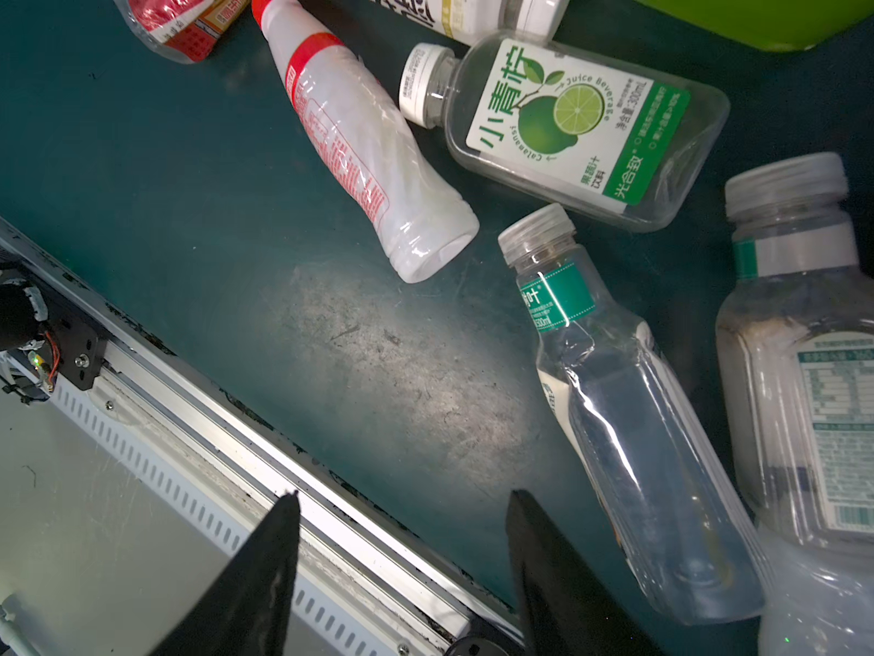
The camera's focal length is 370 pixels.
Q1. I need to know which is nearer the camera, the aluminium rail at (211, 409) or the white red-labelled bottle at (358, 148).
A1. The white red-labelled bottle.

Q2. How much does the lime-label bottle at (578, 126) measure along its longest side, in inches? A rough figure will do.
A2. 6 in.

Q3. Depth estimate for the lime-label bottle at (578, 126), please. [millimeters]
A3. 183 mm.

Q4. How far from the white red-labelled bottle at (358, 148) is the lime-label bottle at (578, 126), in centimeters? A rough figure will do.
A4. 11 cm.

